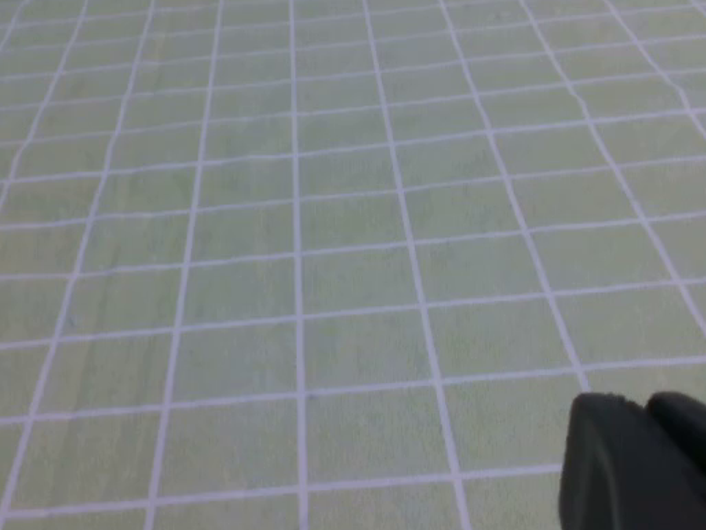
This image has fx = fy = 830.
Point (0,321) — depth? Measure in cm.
approximately 35.5 cm
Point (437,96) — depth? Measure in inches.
approximately 18.6 in
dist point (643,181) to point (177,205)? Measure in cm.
approximately 22.4 cm
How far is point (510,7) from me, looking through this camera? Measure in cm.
approximately 55.3 cm
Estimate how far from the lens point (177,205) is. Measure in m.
approximately 0.412 m
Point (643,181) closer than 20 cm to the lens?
nope
